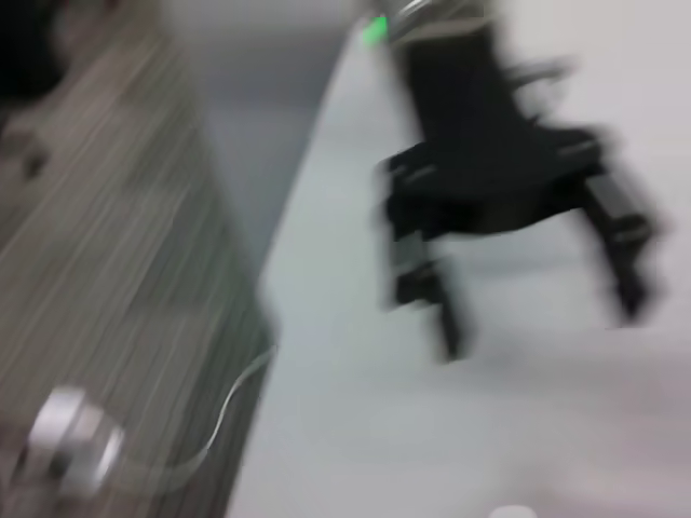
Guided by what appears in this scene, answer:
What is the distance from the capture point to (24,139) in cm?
239.0

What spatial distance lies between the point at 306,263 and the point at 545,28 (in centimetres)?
33.8

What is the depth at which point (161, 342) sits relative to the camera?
5.104ft

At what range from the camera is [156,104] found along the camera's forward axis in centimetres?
240.2

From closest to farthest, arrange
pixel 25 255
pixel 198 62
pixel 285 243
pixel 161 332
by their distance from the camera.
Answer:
pixel 285 243, pixel 198 62, pixel 161 332, pixel 25 255

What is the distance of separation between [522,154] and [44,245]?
6.291ft

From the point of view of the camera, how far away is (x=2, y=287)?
1.81 m

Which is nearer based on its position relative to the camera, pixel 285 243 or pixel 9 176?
pixel 285 243

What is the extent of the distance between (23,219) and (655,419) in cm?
209.1

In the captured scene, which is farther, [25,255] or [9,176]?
[9,176]

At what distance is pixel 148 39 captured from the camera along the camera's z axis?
282.8 cm

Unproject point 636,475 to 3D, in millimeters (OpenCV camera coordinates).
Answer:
(122, 92, 284)

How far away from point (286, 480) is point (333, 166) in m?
0.25

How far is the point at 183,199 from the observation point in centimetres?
195.7

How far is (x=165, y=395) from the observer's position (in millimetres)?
1441

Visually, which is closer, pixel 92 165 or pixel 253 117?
pixel 253 117

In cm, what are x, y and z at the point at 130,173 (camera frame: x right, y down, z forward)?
(-71.3, -28.0, 210.4)

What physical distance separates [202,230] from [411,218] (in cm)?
163.0

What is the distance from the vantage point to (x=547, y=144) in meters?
0.26

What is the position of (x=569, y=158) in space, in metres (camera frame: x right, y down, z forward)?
(0.083, -0.039, 0.253)

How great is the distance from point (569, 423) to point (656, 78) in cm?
32.0

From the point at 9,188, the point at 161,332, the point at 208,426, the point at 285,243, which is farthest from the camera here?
the point at 9,188

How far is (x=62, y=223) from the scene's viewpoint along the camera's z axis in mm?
1979
